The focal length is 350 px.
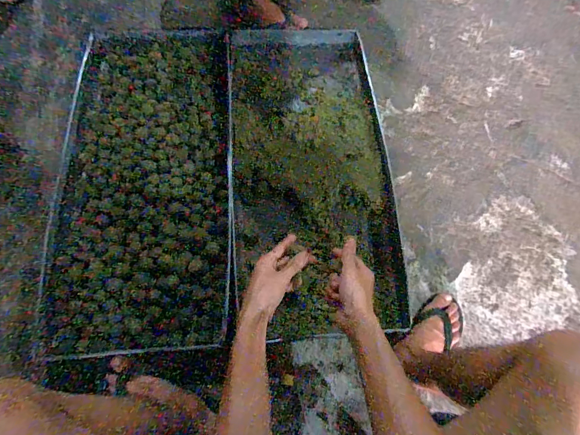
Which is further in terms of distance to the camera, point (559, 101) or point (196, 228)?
point (559, 101)

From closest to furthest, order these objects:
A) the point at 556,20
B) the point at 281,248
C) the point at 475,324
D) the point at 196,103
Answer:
the point at 281,248
the point at 475,324
the point at 196,103
the point at 556,20

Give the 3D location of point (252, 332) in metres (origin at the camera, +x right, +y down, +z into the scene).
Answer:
(-0.052, 0.161, 0.497)

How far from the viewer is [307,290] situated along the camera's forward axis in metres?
0.545

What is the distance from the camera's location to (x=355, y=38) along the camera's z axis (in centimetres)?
96.2

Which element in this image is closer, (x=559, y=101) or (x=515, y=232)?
(x=515, y=232)

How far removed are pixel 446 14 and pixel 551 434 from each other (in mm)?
1143

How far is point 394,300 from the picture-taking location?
0.735 m

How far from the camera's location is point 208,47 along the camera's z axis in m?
0.924

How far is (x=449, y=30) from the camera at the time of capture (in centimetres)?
103.7

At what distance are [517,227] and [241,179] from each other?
2.193ft

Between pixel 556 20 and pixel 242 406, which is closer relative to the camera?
pixel 242 406

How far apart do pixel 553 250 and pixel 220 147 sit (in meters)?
0.830

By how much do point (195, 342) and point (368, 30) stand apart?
92.8 cm

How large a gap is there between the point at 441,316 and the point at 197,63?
0.834 metres

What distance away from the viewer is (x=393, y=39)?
1010 mm

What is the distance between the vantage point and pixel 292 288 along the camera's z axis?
0.546 meters

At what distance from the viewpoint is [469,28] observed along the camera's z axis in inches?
41.00

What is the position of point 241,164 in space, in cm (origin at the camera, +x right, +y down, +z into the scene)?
(-10.9, -12.1, 80.9)

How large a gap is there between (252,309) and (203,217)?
1.107 feet

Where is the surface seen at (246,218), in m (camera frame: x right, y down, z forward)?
(-0.096, 0.004, 0.791)

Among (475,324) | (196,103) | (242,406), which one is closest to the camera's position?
(242,406)

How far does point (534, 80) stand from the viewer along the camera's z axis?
96.5cm
